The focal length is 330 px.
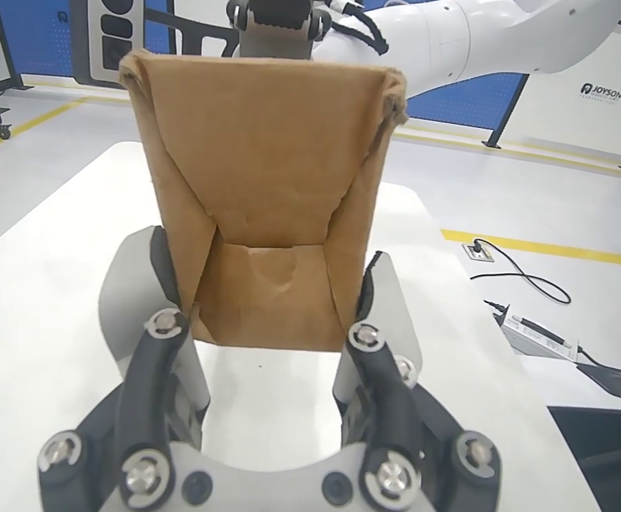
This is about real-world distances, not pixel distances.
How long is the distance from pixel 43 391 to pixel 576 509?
0.419 metres

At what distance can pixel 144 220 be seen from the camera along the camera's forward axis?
1.369 ft

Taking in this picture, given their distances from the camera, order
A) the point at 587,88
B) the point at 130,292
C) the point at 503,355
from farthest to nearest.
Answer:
the point at 587,88 → the point at 503,355 → the point at 130,292

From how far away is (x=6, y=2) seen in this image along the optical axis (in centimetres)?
221.1

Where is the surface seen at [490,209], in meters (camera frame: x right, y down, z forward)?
(1.072, -0.280, 2.058)

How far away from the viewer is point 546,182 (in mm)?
2539

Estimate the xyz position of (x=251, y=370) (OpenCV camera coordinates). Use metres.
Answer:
(-0.051, 0.100, 0.281)

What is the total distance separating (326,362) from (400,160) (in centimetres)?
241.3

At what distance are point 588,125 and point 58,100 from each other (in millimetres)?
4555

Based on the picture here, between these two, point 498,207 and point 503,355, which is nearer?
point 503,355

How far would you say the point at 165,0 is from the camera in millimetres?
2299

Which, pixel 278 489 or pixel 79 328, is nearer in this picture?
pixel 278 489

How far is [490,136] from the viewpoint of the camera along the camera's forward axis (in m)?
3.027

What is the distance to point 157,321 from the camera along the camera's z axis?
85mm

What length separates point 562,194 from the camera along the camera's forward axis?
2.399m

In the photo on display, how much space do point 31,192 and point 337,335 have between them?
6.287 feet

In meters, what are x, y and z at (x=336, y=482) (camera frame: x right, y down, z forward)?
(0.005, 0.042, 0.060)

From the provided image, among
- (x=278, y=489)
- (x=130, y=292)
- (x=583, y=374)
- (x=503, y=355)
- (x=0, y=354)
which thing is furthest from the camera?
(x=583, y=374)

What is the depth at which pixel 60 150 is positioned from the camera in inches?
70.42

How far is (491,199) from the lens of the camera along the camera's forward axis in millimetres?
2167

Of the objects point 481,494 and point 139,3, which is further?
point 139,3

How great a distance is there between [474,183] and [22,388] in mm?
2573

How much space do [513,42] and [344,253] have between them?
31.6 cm
